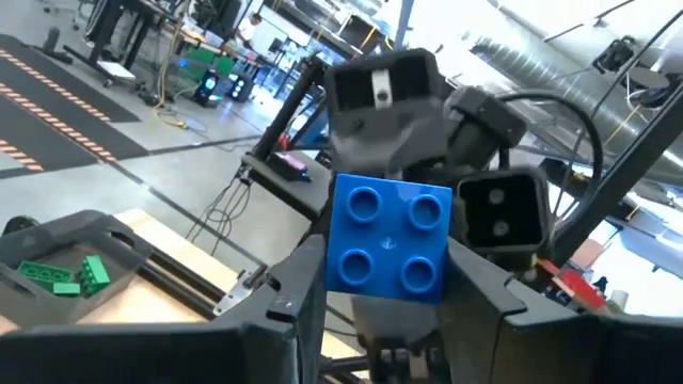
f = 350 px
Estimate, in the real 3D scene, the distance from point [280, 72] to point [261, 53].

0.36 meters.

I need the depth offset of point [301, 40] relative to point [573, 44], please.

1.43 meters.

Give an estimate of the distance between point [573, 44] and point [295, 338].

4.34 meters.

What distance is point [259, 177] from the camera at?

1.20 meters.

